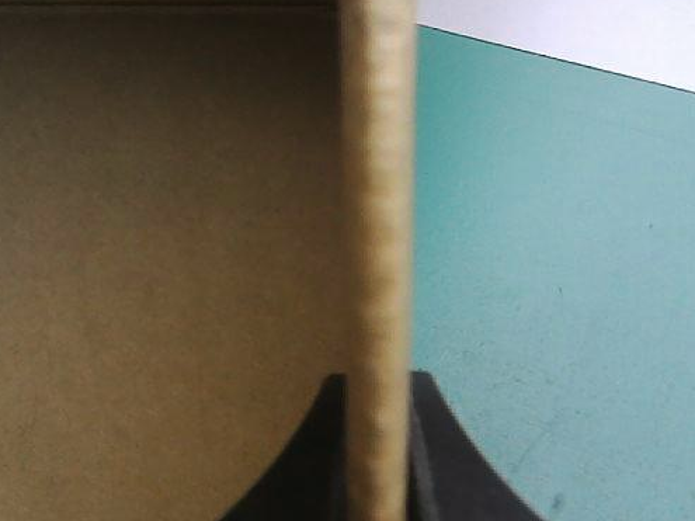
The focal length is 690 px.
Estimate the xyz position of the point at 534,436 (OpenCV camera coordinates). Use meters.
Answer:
(0.123, 0.115, 0.458)

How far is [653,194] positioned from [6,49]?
481 millimetres

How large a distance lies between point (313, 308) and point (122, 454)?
0.209 feet

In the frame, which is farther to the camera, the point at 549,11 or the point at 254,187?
the point at 549,11

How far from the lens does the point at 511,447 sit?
1.496ft

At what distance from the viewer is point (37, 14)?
0.179 metres

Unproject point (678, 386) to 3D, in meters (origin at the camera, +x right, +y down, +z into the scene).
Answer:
(0.222, 0.085, 0.463)

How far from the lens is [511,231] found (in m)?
0.531

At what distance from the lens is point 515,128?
57.7 centimetres

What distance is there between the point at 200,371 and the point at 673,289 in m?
0.415

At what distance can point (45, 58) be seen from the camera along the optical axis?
0.180 metres

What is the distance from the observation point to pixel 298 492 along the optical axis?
0.270ft

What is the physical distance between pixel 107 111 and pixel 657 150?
19.26 inches

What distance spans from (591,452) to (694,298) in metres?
0.139

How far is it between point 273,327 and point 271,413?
22 mm

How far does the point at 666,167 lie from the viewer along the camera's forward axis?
0.545 m

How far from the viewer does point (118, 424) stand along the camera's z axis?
187mm

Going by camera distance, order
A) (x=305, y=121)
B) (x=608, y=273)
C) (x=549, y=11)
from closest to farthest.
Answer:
(x=305, y=121), (x=608, y=273), (x=549, y=11)

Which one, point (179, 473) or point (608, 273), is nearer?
point (179, 473)

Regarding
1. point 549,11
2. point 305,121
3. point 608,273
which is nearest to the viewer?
point 305,121

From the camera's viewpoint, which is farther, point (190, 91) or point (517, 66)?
point (517, 66)

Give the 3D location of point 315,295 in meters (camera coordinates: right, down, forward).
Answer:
(-0.008, 0.009, 0.177)

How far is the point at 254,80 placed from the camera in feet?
0.574
